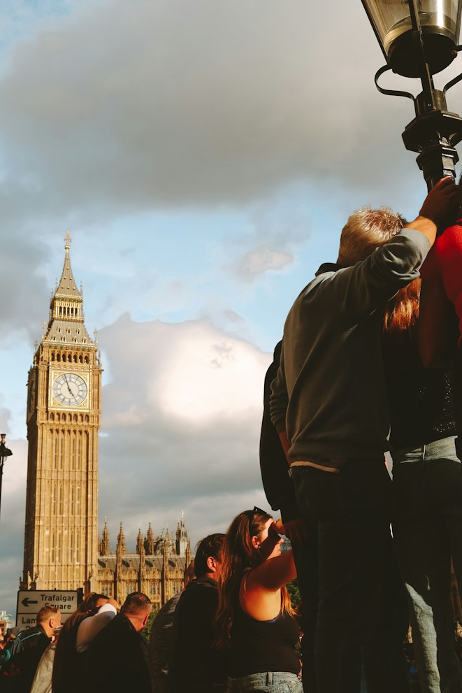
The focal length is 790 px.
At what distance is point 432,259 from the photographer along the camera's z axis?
2652 mm

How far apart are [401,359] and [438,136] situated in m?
0.94

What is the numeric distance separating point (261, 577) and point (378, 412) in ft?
3.45

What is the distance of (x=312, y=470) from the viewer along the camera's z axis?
109 inches

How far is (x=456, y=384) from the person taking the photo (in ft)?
8.34

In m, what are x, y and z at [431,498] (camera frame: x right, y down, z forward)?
(0.81, 0.61, 3.16)

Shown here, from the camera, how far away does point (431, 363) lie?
110 inches

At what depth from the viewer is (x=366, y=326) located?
2947 millimetres

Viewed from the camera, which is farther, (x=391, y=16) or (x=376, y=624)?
(x=391, y=16)

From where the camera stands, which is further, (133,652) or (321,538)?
(133,652)

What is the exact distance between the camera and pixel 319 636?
106 inches

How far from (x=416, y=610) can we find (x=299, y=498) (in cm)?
83

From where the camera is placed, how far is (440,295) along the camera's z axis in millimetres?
2696

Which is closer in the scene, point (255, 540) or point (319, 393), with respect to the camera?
point (319, 393)

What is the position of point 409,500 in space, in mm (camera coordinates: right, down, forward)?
(725, 624, 3198)

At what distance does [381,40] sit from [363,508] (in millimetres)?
2231

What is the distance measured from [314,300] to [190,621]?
172cm

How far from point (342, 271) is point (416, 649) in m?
1.64

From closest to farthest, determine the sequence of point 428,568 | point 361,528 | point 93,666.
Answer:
1. point 361,528
2. point 428,568
3. point 93,666

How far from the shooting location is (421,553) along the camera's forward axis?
3229mm

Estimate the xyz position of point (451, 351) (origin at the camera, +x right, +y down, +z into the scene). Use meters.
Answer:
(0.77, 0.02, 2.74)

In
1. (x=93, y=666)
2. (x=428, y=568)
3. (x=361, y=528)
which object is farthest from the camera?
(x=93, y=666)

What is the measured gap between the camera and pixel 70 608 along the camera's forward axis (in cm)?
2305
